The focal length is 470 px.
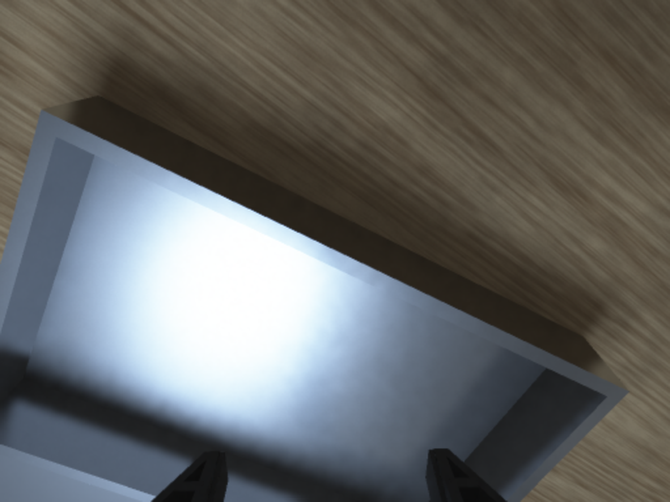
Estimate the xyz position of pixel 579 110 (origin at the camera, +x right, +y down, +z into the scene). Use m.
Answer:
(0.111, -0.064, 0.215)

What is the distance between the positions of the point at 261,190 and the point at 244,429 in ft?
0.524

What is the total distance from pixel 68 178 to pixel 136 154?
4.8cm

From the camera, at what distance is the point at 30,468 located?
0.310m

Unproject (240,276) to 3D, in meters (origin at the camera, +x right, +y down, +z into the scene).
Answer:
(-0.049, 0.013, 0.246)

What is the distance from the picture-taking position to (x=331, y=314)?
25.6cm

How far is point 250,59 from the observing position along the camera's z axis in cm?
20.5

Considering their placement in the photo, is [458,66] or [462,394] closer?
[458,66]

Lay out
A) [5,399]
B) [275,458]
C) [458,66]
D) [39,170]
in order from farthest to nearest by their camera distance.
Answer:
[275,458]
[5,399]
[458,66]
[39,170]

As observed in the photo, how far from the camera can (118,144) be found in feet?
0.581

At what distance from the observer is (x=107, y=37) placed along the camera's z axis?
0.202 metres

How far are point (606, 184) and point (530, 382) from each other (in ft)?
0.393

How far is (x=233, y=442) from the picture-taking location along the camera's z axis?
294mm

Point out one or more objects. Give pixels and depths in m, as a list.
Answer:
- tray [257,335]: 0.261 m

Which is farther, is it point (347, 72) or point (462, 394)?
point (462, 394)

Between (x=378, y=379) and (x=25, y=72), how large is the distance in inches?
9.16

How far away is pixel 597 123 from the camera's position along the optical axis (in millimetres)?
217

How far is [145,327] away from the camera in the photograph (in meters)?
0.259
